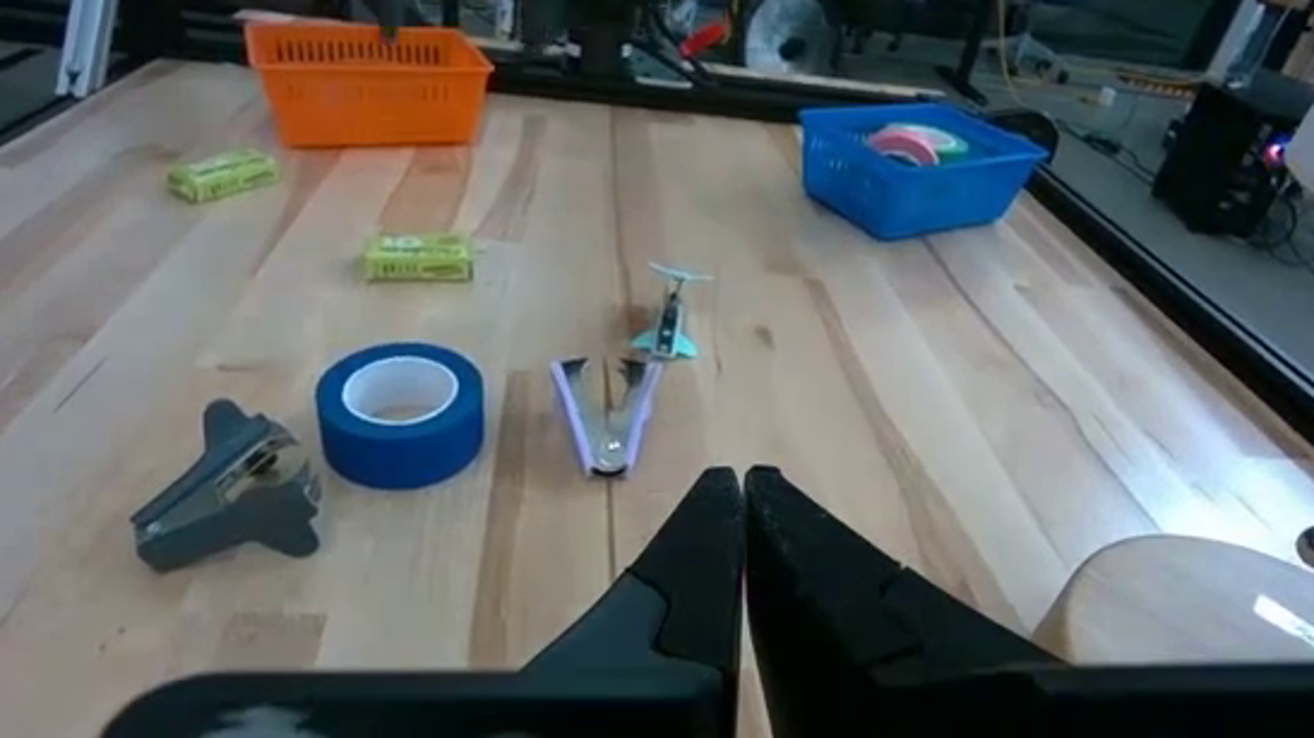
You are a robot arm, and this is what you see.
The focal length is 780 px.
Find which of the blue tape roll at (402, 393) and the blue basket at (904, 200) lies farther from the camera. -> The blue basket is farther.
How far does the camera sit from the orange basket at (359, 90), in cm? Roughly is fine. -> It's roughly 51 cm from the lens.
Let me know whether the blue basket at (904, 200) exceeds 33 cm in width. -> No
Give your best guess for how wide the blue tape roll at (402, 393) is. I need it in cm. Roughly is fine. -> About 6 cm.
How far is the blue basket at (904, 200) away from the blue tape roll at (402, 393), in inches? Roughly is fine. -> Looks like 14 in.
